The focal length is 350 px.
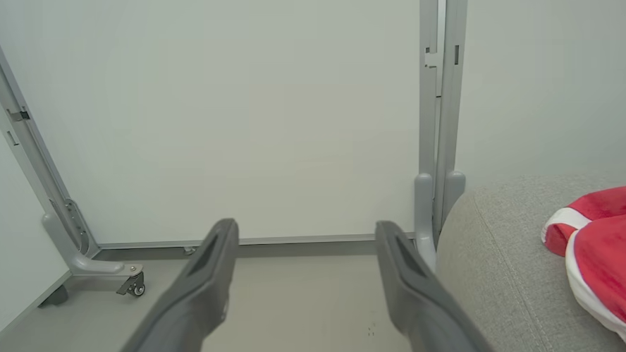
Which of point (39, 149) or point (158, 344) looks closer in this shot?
point (158, 344)

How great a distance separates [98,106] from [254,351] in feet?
2.229

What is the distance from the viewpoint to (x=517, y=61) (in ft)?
2.244

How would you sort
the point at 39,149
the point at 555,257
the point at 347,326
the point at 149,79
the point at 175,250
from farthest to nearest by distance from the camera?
1. the point at 175,250
2. the point at 39,149
3. the point at 149,79
4. the point at 347,326
5. the point at 555,257

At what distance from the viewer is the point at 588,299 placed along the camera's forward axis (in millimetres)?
253

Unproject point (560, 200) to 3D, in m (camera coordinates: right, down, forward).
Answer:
(0.289, 0.029, 0.413)

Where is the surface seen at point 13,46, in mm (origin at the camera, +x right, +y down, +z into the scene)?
(-706, -308, 773)

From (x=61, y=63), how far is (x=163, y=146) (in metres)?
0.294

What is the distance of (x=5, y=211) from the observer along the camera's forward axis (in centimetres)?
72.8

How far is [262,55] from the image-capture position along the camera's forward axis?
73.3 centimetres

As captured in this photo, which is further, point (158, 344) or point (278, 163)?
point (278, 163)

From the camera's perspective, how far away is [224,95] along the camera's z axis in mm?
776

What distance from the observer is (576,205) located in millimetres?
362

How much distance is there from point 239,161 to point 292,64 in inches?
10.25

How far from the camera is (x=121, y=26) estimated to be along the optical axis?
73.4cm

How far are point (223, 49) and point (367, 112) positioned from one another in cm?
33.4

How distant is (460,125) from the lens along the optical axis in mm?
745

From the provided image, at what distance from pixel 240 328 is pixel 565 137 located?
2.603ft

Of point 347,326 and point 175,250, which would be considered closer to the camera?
point 347,326

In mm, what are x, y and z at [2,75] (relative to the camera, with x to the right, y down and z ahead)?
(-756, -248, 794)

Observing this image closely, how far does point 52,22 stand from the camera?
2.441 ft

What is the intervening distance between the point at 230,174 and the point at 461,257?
58.0 cm

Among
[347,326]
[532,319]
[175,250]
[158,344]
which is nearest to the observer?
[158,344]
